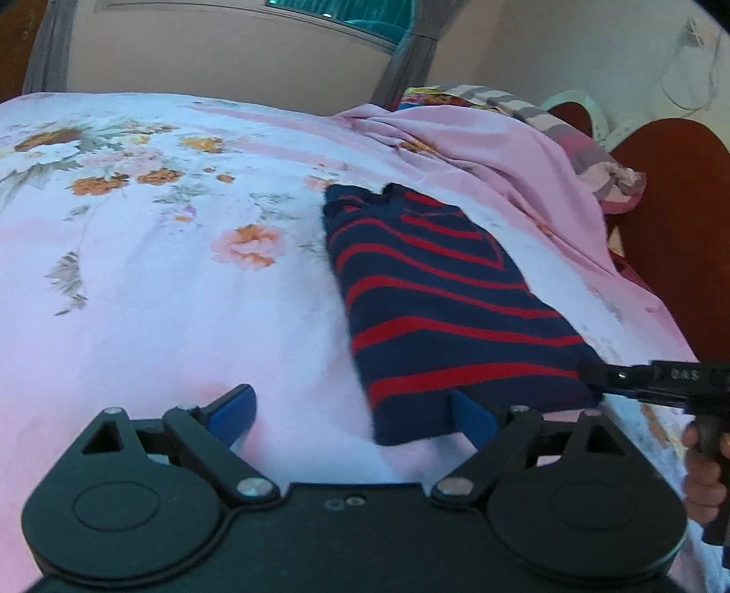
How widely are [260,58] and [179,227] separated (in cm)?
158.2

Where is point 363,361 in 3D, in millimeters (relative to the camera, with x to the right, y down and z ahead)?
(3, 26, 170)

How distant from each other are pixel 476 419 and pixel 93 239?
24.9cm

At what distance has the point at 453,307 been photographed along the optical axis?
20.1 centimetres

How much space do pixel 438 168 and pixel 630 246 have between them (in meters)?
0.692

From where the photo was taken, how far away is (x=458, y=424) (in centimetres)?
13.7

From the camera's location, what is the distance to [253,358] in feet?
0.521

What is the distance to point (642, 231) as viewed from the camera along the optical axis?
730mm

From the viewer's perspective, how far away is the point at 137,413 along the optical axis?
112mm

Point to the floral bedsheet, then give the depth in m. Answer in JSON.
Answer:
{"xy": [183, 283], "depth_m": 0.180}

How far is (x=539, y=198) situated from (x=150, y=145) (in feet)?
2.273

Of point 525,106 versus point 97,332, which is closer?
point 97,332

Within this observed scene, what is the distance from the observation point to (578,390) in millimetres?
188

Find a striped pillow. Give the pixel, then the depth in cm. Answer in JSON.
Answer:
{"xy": [593, 151], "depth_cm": 63.5}

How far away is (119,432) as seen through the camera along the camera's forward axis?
0.234 feet

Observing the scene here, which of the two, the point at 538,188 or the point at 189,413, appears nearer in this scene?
the point at 189,413

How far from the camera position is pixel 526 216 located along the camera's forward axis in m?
0.613

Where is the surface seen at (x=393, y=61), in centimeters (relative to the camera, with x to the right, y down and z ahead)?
(19.0, -127.2, 139.6)

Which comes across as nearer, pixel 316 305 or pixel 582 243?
pixel 316 305

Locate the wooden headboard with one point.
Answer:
(675, 219)

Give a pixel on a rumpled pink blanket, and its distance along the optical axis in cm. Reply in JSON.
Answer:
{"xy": [502, 164], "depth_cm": 60.7}
